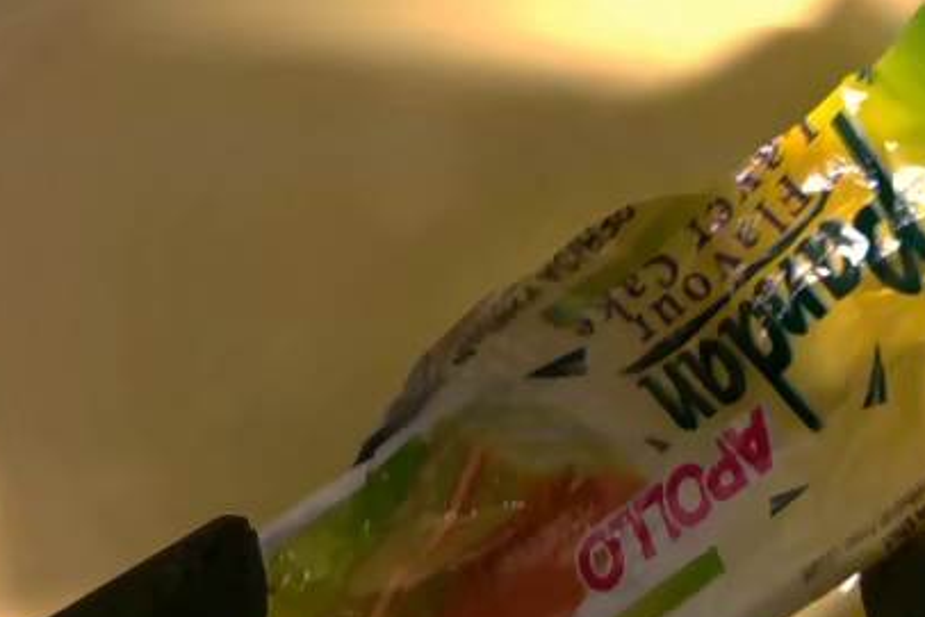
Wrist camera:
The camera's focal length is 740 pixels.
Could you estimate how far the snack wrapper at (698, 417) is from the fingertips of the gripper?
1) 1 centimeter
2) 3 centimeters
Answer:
2)
